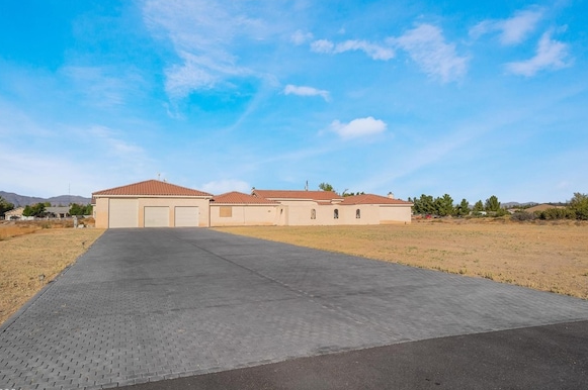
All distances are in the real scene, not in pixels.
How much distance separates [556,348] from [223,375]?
14.1 ft

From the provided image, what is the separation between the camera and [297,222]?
50951 mm

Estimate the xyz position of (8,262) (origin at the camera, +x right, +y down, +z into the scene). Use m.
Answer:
(-10.52, 2.49, 14.18)

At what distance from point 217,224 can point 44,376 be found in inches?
1686

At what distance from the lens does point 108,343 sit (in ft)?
17.2

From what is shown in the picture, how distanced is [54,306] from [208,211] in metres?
38.8

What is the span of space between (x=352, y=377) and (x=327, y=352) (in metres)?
0.81

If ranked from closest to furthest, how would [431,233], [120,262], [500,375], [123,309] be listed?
[500,375]
[123,309]
[120,262]
[431,233]

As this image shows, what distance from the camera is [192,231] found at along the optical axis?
34.1 meters

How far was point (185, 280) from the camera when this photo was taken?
398 inches

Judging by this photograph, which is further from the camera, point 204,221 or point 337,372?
point 204,221

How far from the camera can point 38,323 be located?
6.15m

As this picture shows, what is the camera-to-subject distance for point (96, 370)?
4315 mm

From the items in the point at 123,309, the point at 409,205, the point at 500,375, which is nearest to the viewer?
the point at 500,375

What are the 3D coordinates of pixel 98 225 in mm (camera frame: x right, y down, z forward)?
(-20603, 3284, 40621)

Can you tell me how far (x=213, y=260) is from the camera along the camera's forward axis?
14.3 m

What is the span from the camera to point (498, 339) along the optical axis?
17.9ft

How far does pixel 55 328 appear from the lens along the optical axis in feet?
19.3

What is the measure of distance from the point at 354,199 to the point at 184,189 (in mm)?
24495

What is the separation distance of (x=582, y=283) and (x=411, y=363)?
319 inches

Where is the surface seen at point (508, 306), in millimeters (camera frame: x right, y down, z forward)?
(4046, 2115, 7361)

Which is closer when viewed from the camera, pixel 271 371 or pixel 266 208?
pixel 271 371

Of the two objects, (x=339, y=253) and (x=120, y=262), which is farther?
(x=339, y=253)
